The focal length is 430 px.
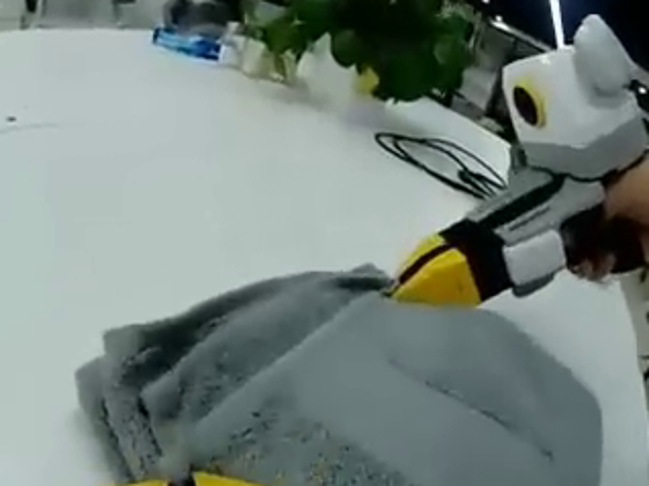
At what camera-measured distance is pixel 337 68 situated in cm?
69.6

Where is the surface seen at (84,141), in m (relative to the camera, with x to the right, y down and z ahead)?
(-0.186, -0.086, 0.301)

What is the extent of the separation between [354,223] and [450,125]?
967mm

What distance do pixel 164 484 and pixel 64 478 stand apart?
0.043 metres

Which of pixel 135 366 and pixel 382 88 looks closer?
pixel 135 366

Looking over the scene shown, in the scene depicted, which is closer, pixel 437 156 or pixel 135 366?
pixel 135 366

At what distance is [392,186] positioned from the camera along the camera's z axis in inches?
18.38

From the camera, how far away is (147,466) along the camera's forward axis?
0.106m

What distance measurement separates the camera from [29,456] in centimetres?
10.1

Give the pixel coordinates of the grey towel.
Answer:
(376, 440)

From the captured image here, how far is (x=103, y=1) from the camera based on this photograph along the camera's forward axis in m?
2.204

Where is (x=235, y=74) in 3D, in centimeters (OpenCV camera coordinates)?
(-14.0, -29.6, 70.7)

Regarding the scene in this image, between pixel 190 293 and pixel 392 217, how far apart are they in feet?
0.767

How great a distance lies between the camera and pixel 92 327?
0.518 ft

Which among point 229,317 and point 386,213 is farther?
point 386,213

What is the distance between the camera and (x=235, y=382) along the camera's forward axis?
0.132m

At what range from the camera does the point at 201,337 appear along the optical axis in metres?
0.140

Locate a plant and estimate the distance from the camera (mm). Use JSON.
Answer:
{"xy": [376, 21], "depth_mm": 587}

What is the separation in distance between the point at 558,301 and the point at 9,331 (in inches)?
18.54
